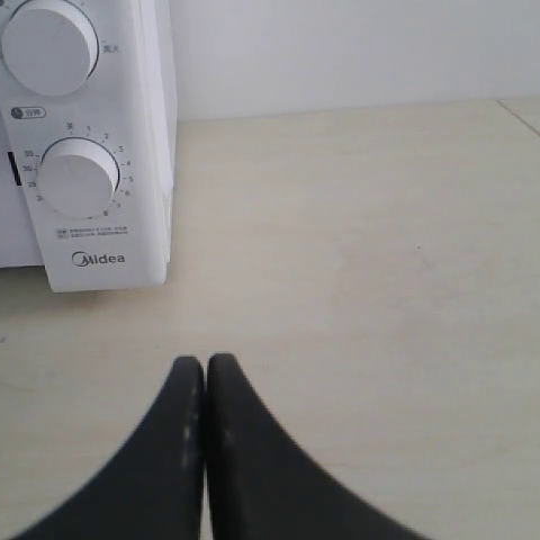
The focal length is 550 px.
**What move do the gripper fingers need, in their own frame, to reach the microwave at column 12, row 123, in metres?**
0.105 left, then 0.028 up, then 0.216 forward

